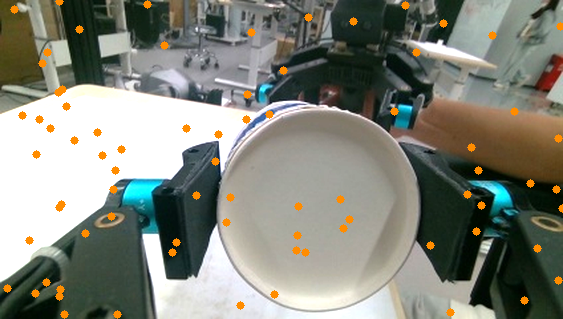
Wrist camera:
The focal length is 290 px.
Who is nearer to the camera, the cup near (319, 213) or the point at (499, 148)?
the cup near (319, 213)
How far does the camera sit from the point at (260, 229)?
8.8 centimeters
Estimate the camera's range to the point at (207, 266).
25.3 centimeters
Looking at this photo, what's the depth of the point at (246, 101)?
238.3 centimeters
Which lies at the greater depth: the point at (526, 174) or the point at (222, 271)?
the point at (526, 174)
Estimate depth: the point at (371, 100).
25.6 centimeters
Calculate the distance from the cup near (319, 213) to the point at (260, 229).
1.8 centimeters
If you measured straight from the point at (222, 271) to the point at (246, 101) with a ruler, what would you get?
222.0 centimeters
